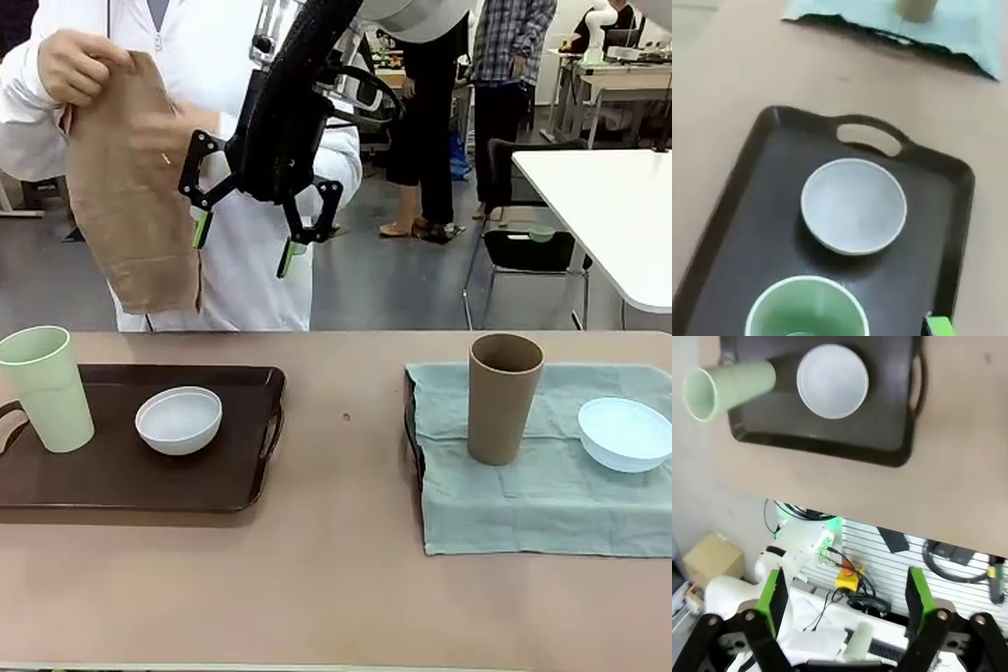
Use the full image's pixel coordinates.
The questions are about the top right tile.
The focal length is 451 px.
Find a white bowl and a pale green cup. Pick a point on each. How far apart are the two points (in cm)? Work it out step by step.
White bowl: at (854, 204), depth ≈ 52.5 cm
Pale green cup: at (807, 335), depth ≈ 45.7 cm
Offset in the image plane ≈ 14.5 cm
Depth offset = 52.5 − 45.7 = 6.8 cm
Straight-line distance = √(offset in the image plane² + depth offset²) = √(14.5² + 6.8²) = 16.0 cm
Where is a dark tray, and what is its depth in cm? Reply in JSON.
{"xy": [739, 257], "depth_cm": 50.0}
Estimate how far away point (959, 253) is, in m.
0.505
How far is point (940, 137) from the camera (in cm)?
61.1
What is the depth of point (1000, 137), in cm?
62.4
